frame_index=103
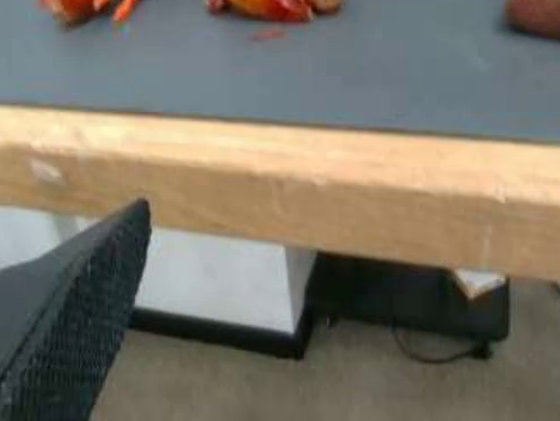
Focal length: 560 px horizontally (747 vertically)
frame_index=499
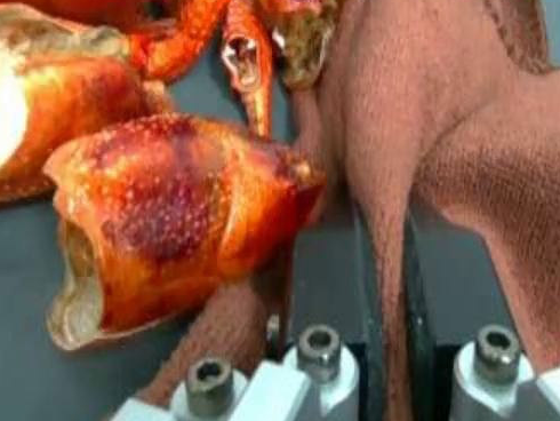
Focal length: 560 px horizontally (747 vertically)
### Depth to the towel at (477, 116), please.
approx. 159 millimetres

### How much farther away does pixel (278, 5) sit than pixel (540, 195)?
approx. 25 millimetres

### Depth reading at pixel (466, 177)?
approx. 148 millimetres

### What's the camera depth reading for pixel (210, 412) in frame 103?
approx. 1143 millimetres

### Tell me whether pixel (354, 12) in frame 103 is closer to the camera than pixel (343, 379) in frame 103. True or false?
true

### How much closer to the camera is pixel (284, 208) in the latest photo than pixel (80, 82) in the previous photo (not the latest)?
116 millimetres

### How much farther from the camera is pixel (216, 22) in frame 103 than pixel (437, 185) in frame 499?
141 millimetres

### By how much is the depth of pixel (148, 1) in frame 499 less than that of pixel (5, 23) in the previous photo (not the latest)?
159 millimetres

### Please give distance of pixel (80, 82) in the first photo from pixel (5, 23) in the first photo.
approx. 109 millimetres

